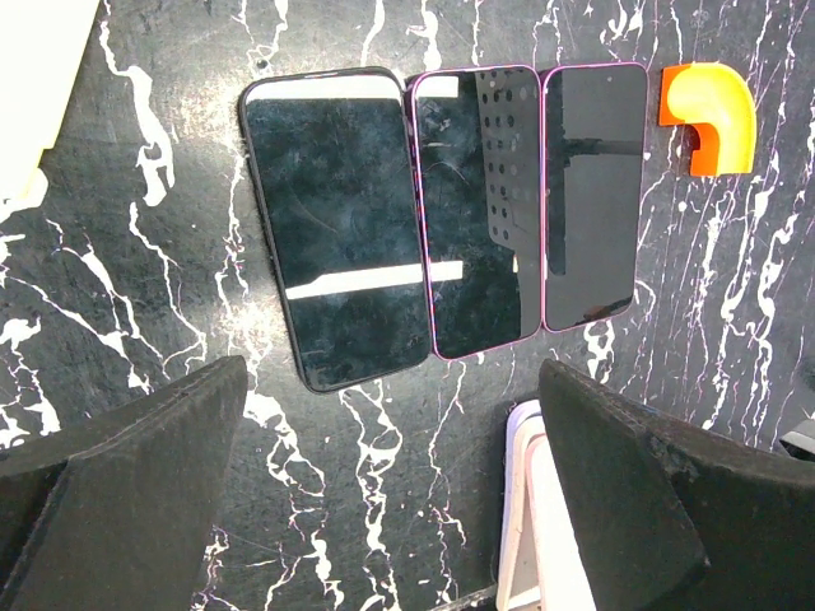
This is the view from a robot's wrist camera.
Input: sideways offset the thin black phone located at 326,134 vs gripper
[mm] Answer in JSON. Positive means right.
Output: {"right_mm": -29}
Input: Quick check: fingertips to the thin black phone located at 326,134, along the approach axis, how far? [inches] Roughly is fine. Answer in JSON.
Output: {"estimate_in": 4}
